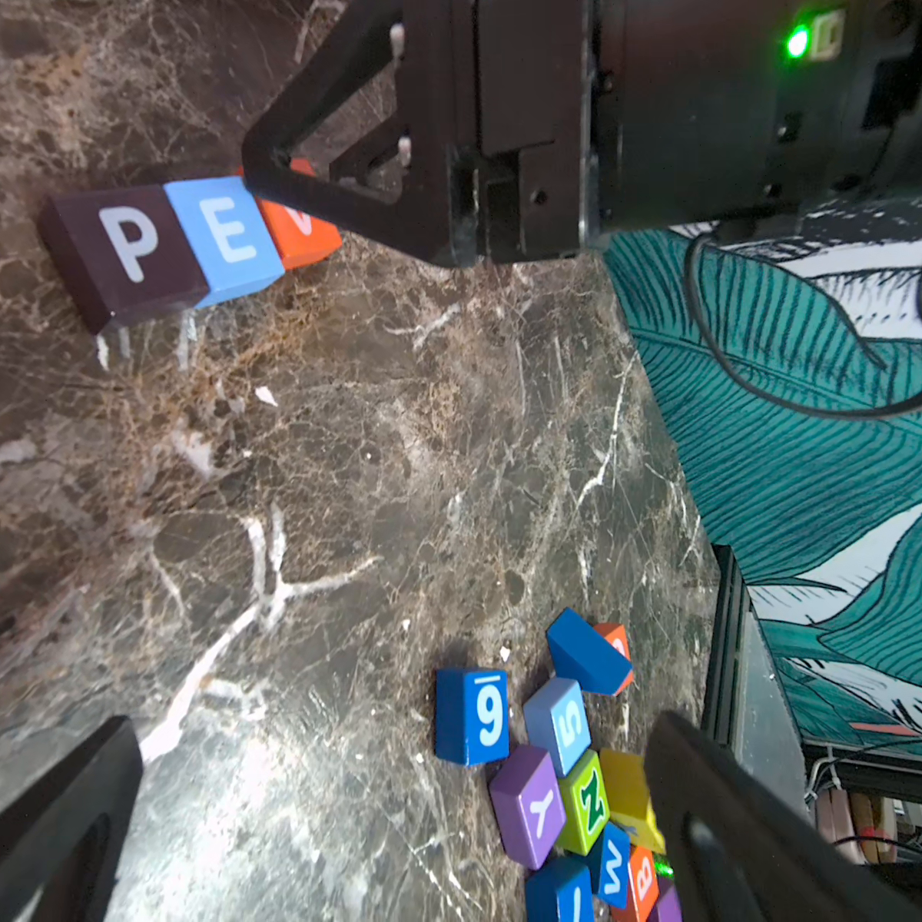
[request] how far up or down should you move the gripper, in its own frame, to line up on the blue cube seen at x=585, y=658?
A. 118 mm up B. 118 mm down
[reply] B
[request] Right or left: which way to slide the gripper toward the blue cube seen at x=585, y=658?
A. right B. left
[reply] A
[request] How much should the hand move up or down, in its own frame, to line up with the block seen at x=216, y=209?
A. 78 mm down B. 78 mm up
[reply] B
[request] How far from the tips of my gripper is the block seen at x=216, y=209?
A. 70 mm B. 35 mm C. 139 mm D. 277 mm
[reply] C
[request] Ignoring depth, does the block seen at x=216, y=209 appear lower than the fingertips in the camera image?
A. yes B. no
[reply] B
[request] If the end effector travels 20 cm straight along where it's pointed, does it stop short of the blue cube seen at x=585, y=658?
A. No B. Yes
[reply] A
